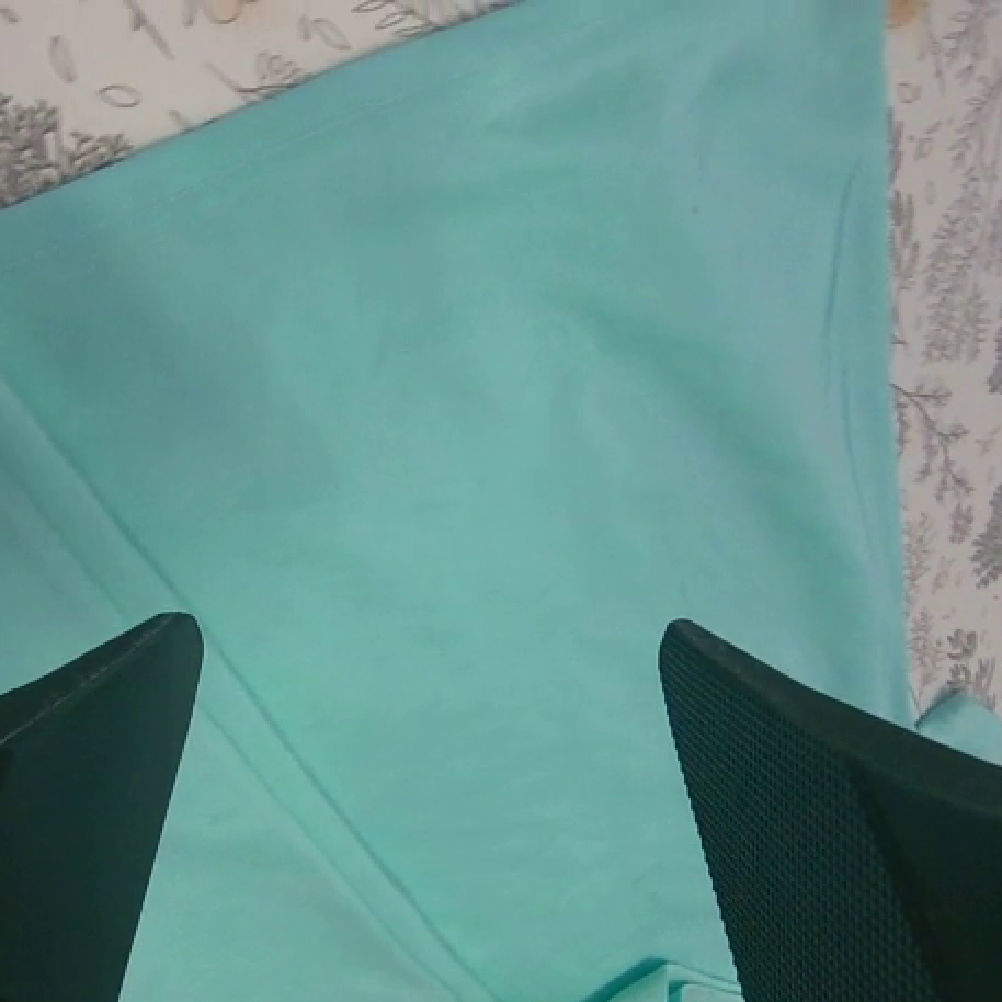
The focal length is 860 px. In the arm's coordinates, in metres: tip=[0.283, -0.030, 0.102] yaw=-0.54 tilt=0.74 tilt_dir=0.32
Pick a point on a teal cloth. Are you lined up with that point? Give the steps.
Teal cloth: pixel (454, 371)
Going straight down, the gripper lands at: (249, 506)
Error right in the image ≈ 0.059 m
Error up in the image ≈ 0.030 m
Image right, in the arm's axes = (cos(yaw), sin(yaw)) = (cos(-0.54), sin(-0.54)) = (0.858, -0.514)
Image up, in the arm's axes = (-sin(yaw), cos(yaw)) = (0.514, 0.858)
Move = error right · image right + error up · image up = 0.059 · (0.858, -0.514) + 0.030 · (0.514, 0.858) = (0.066, -0.005) m
Goal = tip + move = (0.283, -0.030) + (0.066, -0.005) = (0.349, -0.035) m
Distance to move = √(0.066² + (-0.005)²) = 0.066 m
Lined up (within 0.02 m)? 0.066 ≥ 0.02, so no
